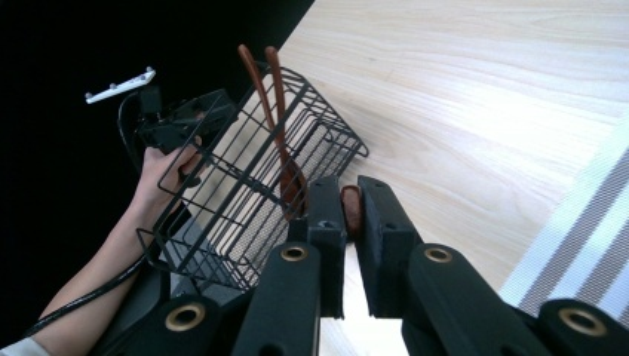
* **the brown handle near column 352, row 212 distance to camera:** 4 in
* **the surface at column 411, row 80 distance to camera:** 15 in
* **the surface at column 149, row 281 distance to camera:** 18 in
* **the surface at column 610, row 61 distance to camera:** 10 in
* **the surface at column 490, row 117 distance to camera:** 12 in
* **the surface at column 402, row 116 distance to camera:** 14 in
